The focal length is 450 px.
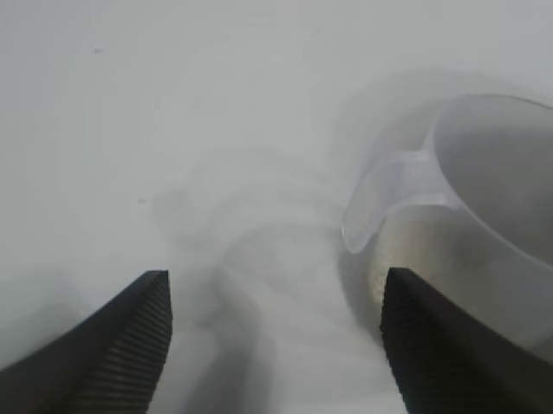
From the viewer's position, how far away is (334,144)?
253 millimetres

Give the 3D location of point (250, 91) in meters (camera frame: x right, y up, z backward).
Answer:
(-0.016, 0.071, -0.273)

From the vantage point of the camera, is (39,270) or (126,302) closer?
(126,302)

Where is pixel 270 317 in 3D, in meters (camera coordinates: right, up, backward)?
(-0.002, -0.044, -0.182)

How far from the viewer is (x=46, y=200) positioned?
201mm

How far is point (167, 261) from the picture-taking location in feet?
0.63

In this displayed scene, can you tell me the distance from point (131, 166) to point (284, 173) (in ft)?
0.25

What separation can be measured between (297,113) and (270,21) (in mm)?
103

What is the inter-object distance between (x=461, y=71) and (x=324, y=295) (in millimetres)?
221

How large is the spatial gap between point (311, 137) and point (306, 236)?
0.07 metres

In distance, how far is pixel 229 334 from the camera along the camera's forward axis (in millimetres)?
175

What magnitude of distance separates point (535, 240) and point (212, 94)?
0.621 feet

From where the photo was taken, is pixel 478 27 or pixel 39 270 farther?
pixel 478 27

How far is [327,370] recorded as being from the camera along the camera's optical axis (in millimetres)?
172

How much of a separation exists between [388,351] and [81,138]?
0.598 ft

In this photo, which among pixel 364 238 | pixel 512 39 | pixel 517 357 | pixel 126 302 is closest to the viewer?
pixel 517 357

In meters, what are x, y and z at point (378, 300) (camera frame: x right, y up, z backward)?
(0.044, -0.040, -0.193)

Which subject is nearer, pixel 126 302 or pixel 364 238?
pixel 126 302

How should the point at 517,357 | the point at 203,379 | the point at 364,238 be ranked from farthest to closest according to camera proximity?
the point at 364,238 > the point at 203,379 > the point at 517,357

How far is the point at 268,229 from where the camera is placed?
0.685 feet

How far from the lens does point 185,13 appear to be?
0.32 meters

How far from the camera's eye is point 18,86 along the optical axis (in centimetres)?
24.3

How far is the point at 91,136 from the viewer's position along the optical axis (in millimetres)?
229
